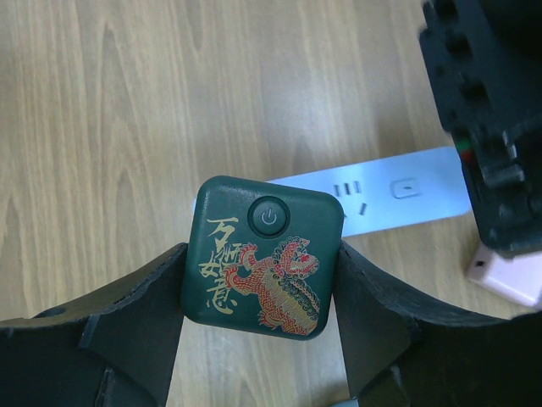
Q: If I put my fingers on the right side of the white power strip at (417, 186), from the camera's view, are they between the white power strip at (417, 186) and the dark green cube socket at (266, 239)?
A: No
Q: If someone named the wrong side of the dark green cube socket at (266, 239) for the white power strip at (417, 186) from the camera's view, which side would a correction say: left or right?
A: Right
